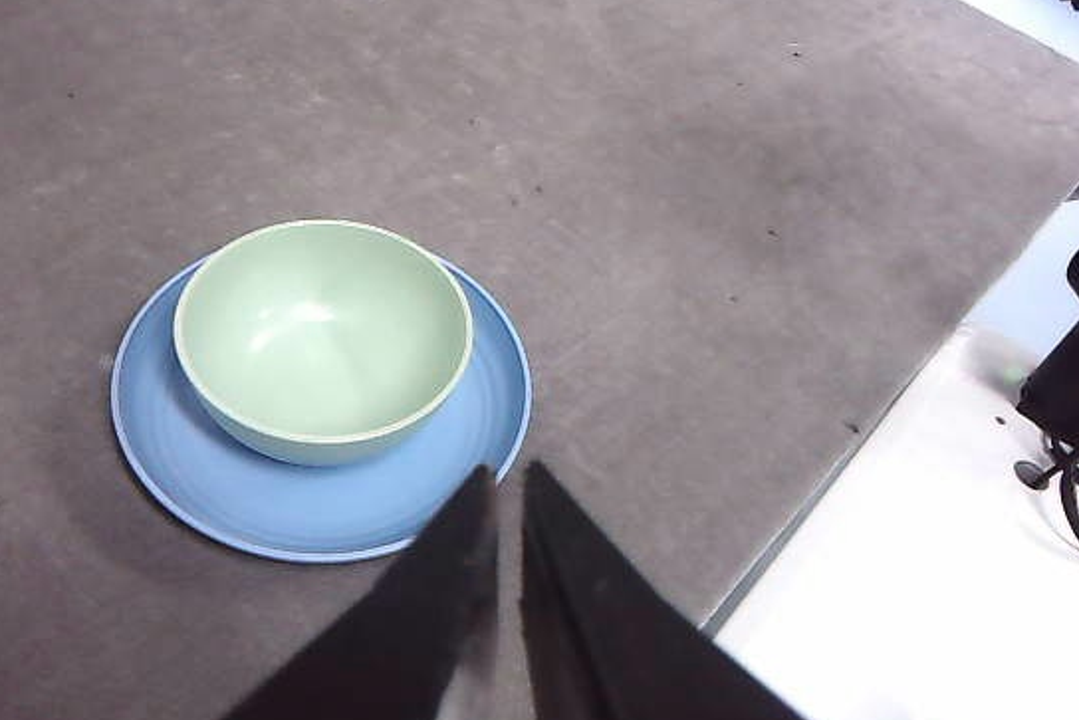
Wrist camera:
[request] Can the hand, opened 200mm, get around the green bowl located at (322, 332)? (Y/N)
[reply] Y
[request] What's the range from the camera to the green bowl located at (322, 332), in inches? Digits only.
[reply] 19.0
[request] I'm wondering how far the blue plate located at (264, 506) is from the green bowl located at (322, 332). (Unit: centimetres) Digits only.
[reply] 10.4
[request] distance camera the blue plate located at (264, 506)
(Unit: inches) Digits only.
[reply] 16.3
